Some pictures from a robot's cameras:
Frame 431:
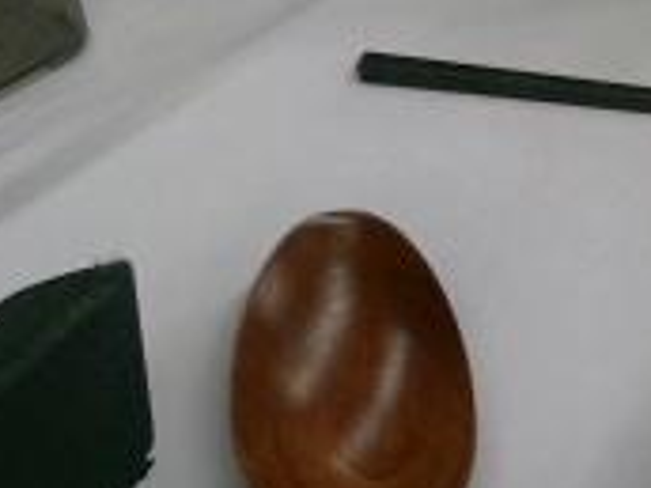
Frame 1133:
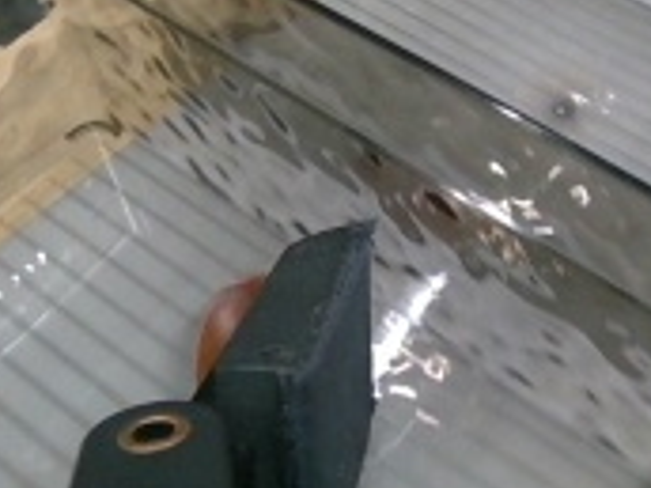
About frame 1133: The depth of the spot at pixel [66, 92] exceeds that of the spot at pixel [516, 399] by 2 inches.
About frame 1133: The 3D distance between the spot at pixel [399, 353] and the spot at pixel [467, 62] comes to 5 inches.
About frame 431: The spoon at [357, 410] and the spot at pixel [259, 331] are 1 inch apart.
